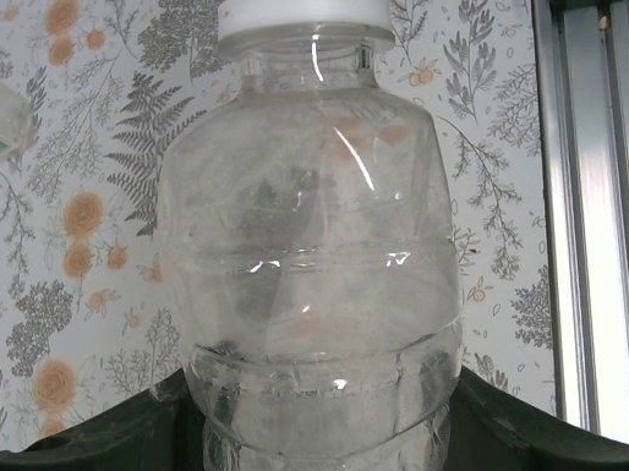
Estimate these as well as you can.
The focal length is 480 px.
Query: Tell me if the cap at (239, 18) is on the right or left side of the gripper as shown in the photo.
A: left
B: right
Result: A: left
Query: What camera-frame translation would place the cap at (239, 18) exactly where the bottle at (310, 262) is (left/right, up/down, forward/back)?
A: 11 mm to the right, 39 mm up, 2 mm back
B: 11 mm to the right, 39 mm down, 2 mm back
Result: B: 11 mm to the right, 39 mm down, 2 mm back
